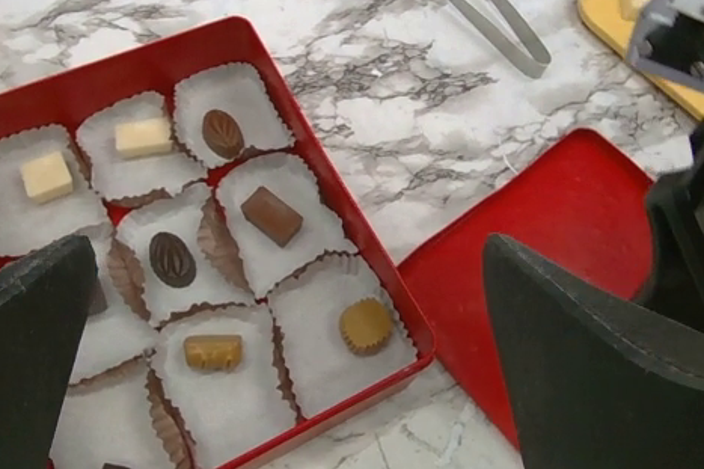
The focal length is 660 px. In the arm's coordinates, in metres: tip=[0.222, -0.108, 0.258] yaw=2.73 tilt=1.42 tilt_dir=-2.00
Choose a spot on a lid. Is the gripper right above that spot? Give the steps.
Lid: pixel (567, 207)
Spot straight below the gripper: (273, 429)
Gap right in the image: about 0.195 m
Gap up in the image: about 0.142 m
Image right, in the arm's axes = (cos(yaw), sin(yaw)) = (cos(2.73), sin(2.73)) = (-0.916, 0.400)
Image up, in the arm's axes = (-sin(yaw), cos(yaw)) = (-0.400, -0.916)
Move = gap right * image right + gap up * image up = 0.195 * (-0.916, 0.400) + 0.142 * (-0.400, -0.916) = (-0.235, -0.052) m
New position = tip + move = (0.222, -0.108) + (-0.235, -0.052) = (-0.013, -0.160) m
Length of the move = sqrt((-0.235)^2 + (-0.052)^2) = 0.241 m
Lined up (within 0.02 m)? 0.241 >= 0.02, so no
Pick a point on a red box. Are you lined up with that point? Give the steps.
Red box: pixel (74, 94)
Spot straight below the gripper: (273, 429)
Gap right in the image: about -0.133 m
Gap up in the image: about 0.194 m
Image right, in the arm's axes = (cos(yaw), sin(yaw)) = (cos(2.73), sin(2.73)) = (-0.916, 0.400)
Image up, in the arm's axes = (-sin(yaw), cos(yaw)) = (-0.400, -0.916)
Move = gap right * image right + gap up * image up = -0.133 * (-0.916, 0.400) + 0.194 * (-0.400, -0.916) = (0.044, -0.231) m
New position = tip + move = (0.222, -0.108) + (0.044, -0.231) = (0.266, -0.339) m
Length of the move = sqrt(0.044^2 + (-0.231)^2) = 0.235 m
Lined up (within 0.02 m)? 0.235 >= 0.02, so no
